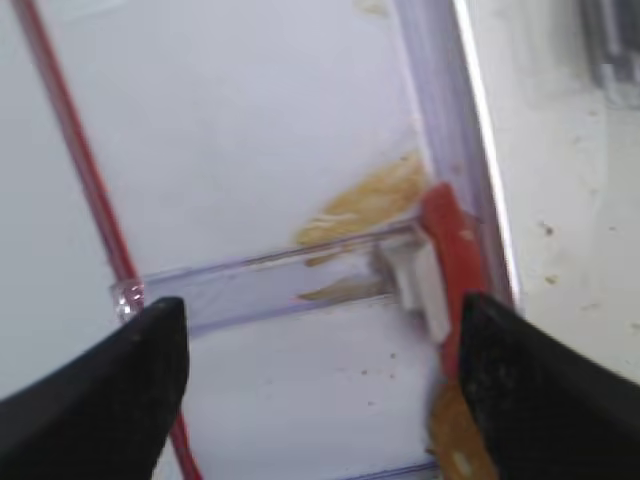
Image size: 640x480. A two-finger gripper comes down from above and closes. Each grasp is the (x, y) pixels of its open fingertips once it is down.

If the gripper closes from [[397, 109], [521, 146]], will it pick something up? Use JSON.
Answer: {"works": false, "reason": "misses"}

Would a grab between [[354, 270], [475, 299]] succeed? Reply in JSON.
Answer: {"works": true}

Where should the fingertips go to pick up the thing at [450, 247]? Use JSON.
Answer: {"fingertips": [[364, 262], [489, 283]]}

